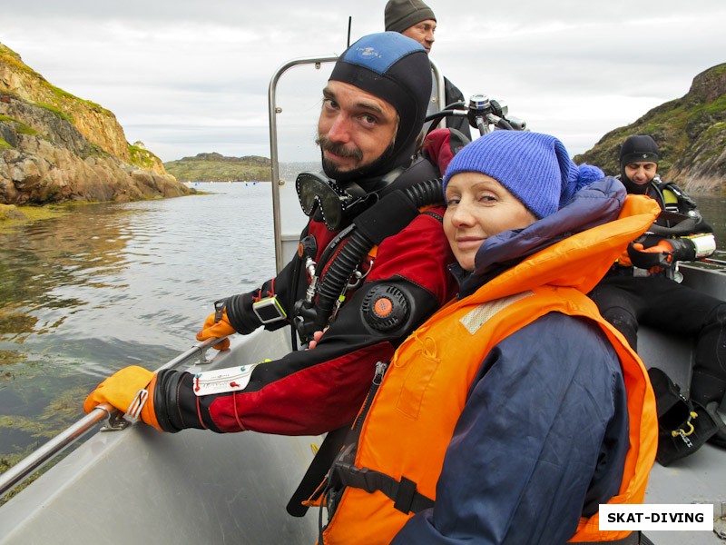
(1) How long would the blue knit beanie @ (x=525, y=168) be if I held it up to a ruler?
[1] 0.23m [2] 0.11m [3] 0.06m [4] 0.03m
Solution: 1
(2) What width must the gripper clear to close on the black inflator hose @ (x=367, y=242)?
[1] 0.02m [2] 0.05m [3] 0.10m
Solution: 2
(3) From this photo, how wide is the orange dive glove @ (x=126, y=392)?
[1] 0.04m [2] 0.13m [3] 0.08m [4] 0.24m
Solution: 2
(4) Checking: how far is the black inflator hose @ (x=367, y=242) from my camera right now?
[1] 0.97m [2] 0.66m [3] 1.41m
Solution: 3
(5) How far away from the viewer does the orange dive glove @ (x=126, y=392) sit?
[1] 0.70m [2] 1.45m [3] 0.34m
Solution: 2
